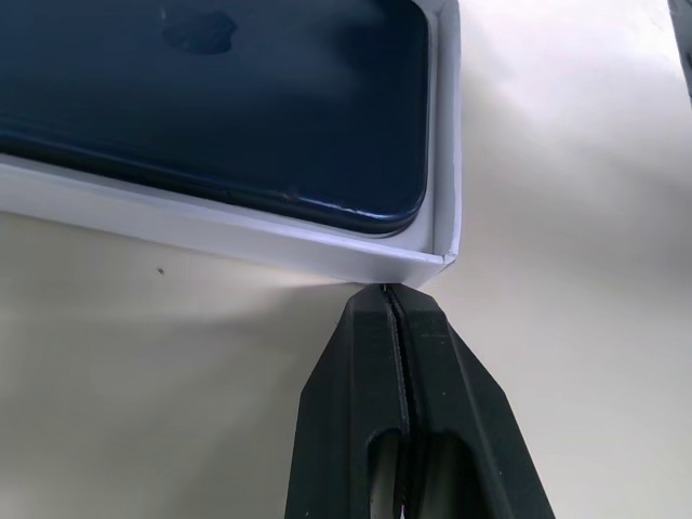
Along the camera's viewing axis, the white box @ <270, 241> is 8.6 centimetres out.
Along the camera's viewing axis, the spot at pixel <664, 102> is 17.9 centimetres out.
Along the camera's viewing axis, the spot at pixel <376, 325> is 7.4 centimetres out.
